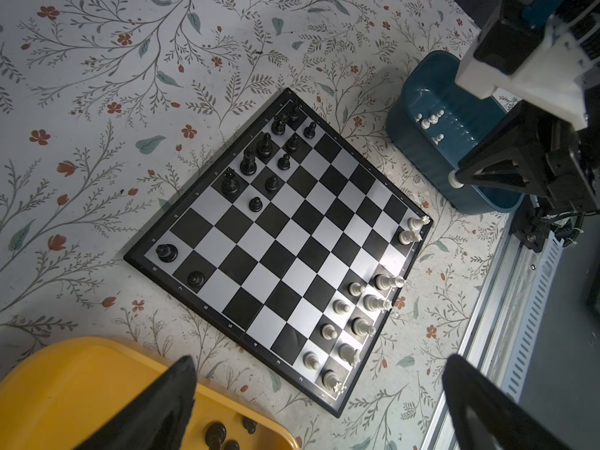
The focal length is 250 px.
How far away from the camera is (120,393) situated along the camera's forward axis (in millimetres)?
257

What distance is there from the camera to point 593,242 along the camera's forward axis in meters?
0.477

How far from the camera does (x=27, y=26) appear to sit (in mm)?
308

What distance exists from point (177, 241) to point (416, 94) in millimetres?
435

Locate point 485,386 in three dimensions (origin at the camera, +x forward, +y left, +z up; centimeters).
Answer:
(7.1, -5.6, -4.5)

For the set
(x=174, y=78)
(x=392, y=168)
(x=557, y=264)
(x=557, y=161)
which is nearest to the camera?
(x=557, y=161)

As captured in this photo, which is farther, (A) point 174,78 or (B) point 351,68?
(B) point 351,68

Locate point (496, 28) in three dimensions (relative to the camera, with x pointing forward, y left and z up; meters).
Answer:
(0.154, -0.128, 0.119)

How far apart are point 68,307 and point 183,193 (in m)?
0.148

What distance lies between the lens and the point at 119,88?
0.318m

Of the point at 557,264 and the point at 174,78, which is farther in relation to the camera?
the point at 557,264

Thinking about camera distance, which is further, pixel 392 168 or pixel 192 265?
pixel 392 168

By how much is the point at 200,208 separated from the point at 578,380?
657mm

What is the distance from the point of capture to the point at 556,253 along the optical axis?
445mm

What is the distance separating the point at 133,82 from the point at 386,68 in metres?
0.382

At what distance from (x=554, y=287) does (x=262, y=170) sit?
0.550 metres

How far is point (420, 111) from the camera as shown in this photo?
42.7cm

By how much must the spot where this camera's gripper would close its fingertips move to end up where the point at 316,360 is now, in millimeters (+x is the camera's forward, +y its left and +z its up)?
(188, -13, -90)

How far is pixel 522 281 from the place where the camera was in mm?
412

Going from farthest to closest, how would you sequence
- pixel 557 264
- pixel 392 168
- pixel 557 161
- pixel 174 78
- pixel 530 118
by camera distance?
pixel 557 264
pixel 392 168
pixel 174 78
pixel 530 118
pixel 557 161

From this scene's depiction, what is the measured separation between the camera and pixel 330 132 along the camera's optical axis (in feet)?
1.178

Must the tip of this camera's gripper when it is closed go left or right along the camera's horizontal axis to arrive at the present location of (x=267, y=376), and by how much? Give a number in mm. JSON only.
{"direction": "left", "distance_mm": 42}

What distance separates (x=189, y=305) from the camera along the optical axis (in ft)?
0.905

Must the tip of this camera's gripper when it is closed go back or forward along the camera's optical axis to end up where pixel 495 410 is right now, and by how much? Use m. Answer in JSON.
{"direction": "back", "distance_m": 0.029}

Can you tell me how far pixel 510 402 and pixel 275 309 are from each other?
24.7 centimetres

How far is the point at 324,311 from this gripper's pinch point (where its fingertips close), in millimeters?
218

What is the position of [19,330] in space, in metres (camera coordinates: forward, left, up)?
(0.253, 0.256, -0.091)
